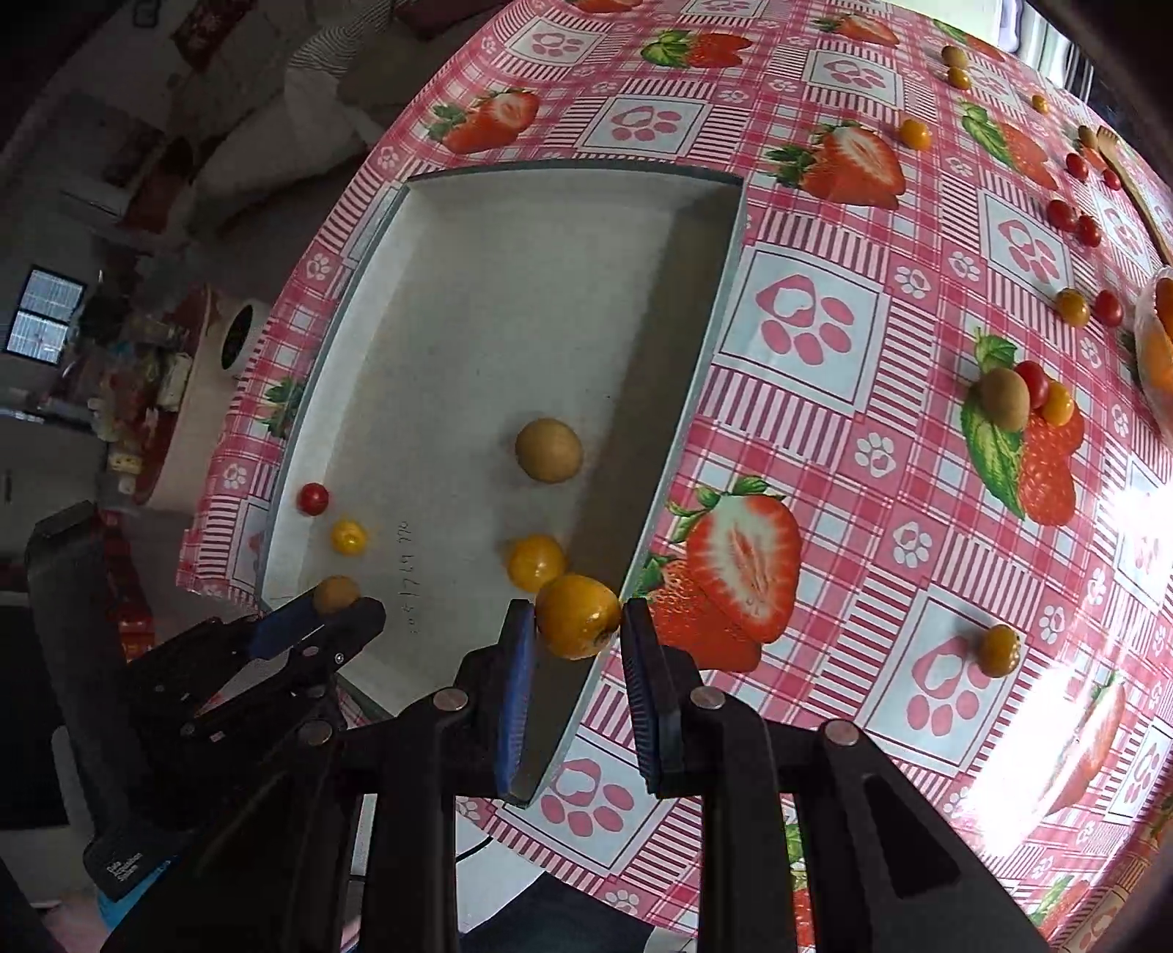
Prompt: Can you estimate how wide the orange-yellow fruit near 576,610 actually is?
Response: About 0.022 m across.

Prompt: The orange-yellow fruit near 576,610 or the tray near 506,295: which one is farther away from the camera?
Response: The tray is farther.

